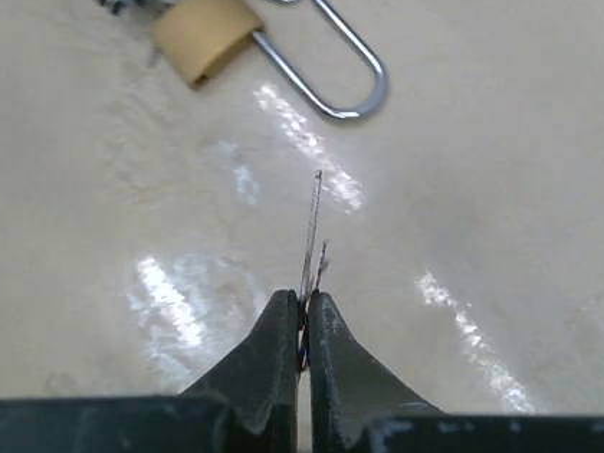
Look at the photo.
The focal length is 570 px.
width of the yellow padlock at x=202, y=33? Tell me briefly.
Measured across, the yellow padlock at x=202, y=33 comes to 54 mm.
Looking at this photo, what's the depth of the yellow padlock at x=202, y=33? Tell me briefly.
The distance from the camera to the yellow padlock at x=202, y=33 is 326 mm.
